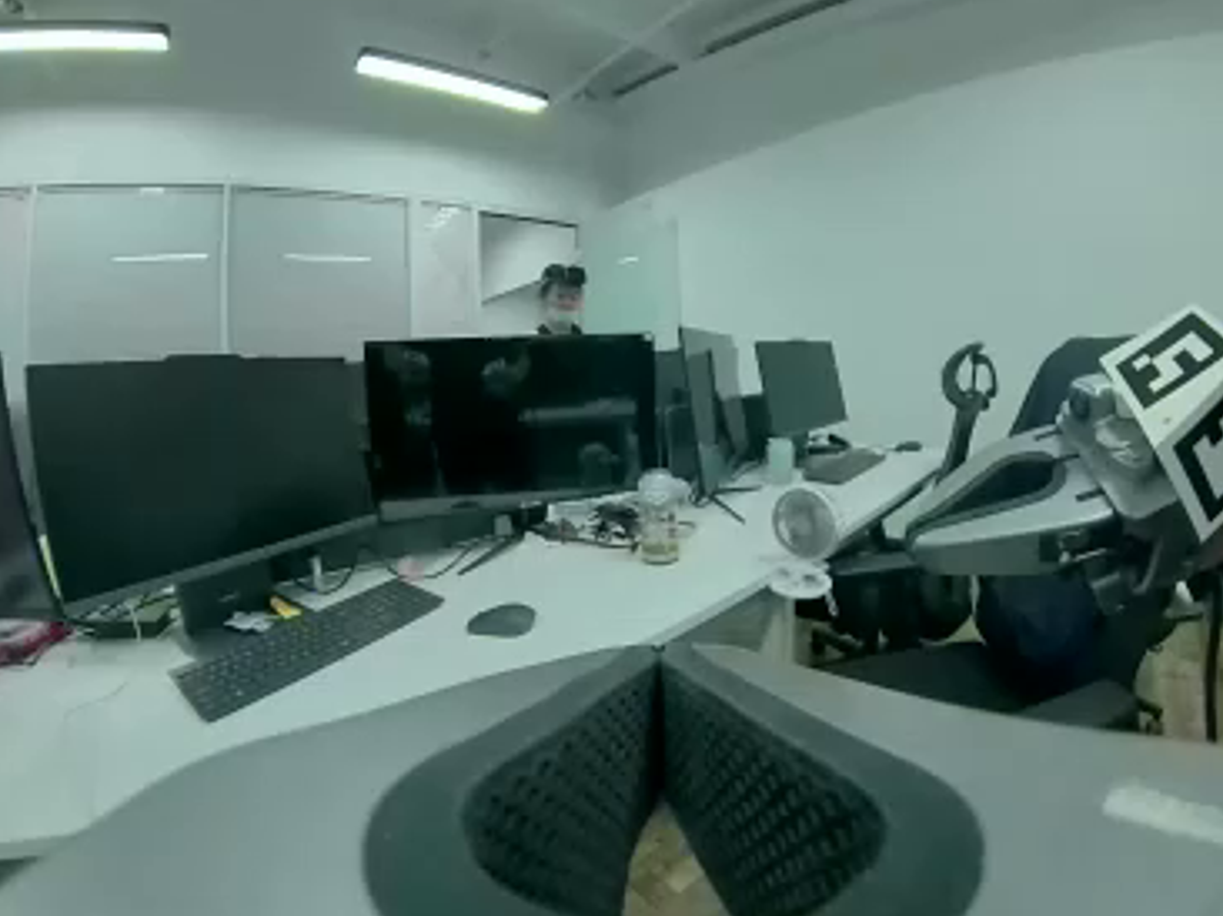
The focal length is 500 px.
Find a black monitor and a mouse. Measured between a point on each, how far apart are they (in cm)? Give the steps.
Black monitor: at (476, 422), depth ~ 99.0 cm
Mouse: at (512, 616), depth ~ 73.5 cm
Gap in the image plane ~ 32.7 cm
Depth gap = 99.0 - 73.5 = 25.5 cm
Straight-line distance = sqrt(gap in the image plane**2 + depth gap**2) = sqrt(32.7**2 + 25.5**2) = 41.5 cm
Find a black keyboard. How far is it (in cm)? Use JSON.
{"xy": [299, 646], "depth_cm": 59.2}
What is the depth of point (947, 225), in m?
2.559
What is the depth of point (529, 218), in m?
3.851
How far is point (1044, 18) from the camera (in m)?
2.058
